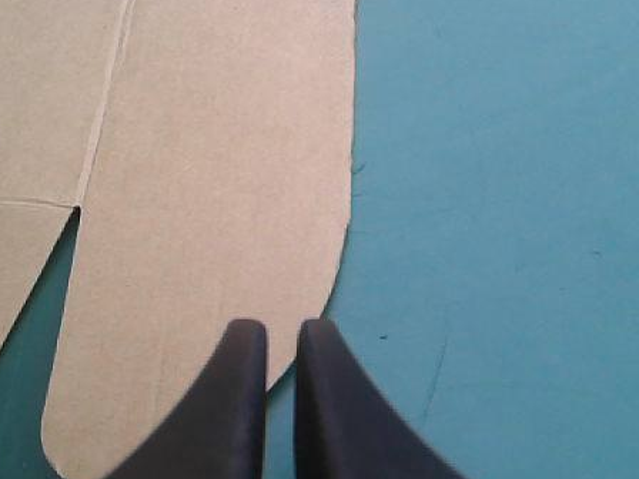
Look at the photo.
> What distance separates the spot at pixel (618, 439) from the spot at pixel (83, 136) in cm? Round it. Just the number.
21
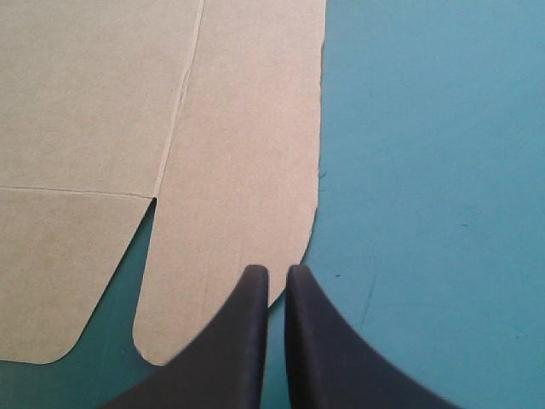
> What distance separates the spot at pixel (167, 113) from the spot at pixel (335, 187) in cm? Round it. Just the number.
12
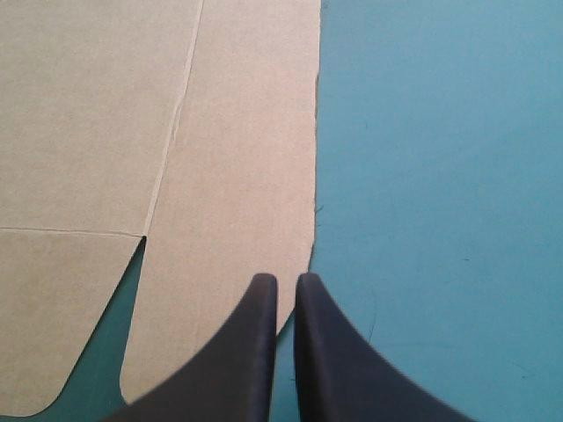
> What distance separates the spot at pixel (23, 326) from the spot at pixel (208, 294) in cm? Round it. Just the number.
10
